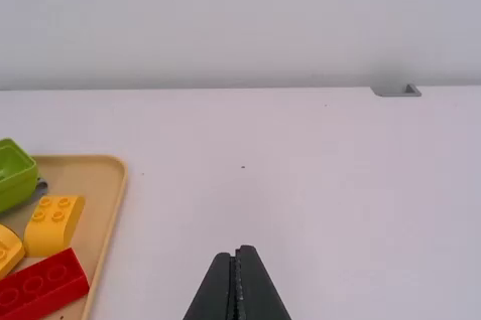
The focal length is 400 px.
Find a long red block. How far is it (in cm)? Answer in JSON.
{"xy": [33, 291], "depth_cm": 26.7}
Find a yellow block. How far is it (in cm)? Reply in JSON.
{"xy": [49, 227], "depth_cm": 31.8}
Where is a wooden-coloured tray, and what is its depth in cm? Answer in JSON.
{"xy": [100, 195], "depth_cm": 37.9}
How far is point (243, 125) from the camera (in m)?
0.49
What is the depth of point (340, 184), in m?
0.40
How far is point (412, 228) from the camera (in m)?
0.35
